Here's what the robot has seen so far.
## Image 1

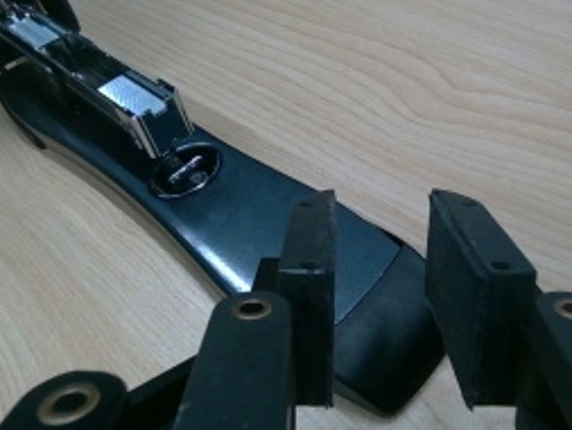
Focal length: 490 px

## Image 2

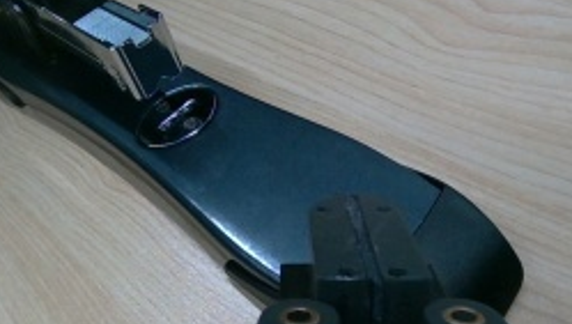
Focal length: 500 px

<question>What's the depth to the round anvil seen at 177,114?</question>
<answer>16.1 centimeters</answer>
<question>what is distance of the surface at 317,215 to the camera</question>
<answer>9.3 centimeters</answer>
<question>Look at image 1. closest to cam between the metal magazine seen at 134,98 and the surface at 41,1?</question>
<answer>the metal magazine seen at 134,98</answer>
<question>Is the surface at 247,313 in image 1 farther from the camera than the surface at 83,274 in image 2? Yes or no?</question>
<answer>no</answer>
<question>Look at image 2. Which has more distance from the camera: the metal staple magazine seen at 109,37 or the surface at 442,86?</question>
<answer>the surface at 442,86</answer>
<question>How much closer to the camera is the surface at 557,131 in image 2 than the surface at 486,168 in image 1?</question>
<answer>3.4 centimeters</answer>
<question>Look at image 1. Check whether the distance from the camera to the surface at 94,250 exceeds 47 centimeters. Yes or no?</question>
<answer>no</answer>
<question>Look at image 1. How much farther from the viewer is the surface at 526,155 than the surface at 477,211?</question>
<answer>9.0 centimeters</answer>
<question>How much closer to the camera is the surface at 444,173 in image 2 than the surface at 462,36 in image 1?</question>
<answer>9.1 centimeters</answer>
